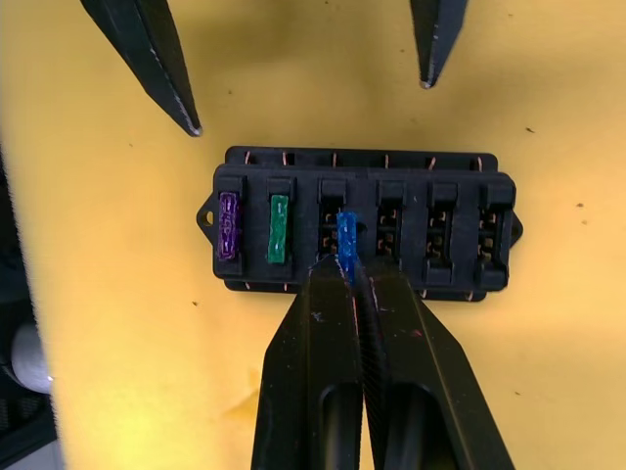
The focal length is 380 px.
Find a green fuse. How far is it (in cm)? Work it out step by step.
Pixel: (278, 229)
Endpoints: (276, 263), (279, 195)
Span in the image = sqrt((279 - 276)^2 + (263 - 195)^2) = 68 px
True span: about 2.0 cm
Depth = focal length * true span / span in the image = 380 * 2.0 / 68 = 11.2 cm
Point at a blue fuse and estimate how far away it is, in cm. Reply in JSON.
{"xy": [347, 236], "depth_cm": 10.6}
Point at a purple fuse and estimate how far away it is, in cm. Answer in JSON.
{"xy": [230, 223], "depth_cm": 11.5}
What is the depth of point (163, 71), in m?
0.096
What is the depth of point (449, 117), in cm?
12.9
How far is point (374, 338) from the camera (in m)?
0.068
